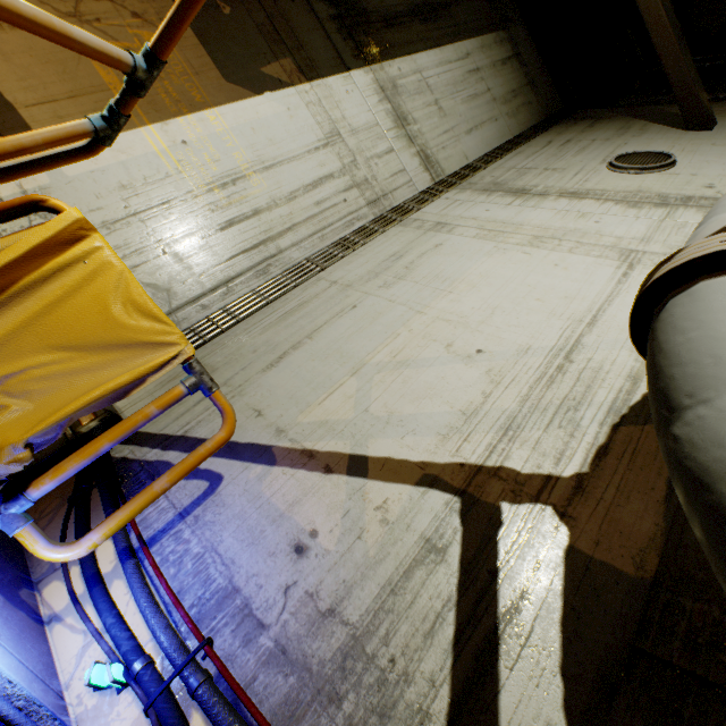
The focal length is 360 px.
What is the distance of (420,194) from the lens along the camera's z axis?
18.8 feet

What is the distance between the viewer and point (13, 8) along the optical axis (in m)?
1.17

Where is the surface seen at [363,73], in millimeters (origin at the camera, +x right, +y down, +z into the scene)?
(9, -4510, 5648)

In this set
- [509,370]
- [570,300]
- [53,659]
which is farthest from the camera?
[570,300]

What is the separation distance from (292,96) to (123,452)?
16.0 feet

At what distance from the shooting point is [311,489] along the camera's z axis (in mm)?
2236

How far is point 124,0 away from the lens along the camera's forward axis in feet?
13.1

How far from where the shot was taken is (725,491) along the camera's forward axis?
84cm

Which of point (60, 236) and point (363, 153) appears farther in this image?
point (363, 153)

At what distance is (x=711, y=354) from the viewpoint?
1.03m

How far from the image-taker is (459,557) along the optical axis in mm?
1810

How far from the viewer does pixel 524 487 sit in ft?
6.63

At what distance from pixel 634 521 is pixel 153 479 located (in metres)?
2.88

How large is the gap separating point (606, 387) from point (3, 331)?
11.2ft

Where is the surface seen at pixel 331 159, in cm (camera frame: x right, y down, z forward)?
(-44, -287, 511)

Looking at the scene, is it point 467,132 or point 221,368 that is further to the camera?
point 467,132

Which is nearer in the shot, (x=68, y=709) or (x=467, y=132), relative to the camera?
(x=68, y=709)

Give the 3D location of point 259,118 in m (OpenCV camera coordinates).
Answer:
(-1.32, -3.12, 4.63)

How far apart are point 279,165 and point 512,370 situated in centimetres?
394

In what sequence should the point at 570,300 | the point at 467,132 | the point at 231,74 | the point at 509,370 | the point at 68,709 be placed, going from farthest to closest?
the point at 467,132
the point at 231,74
the point at 570,300
the point at 509,370
the point at 68,709

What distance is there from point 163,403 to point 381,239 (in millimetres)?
3703

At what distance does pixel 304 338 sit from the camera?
346cm

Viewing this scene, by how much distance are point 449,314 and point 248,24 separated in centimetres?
481
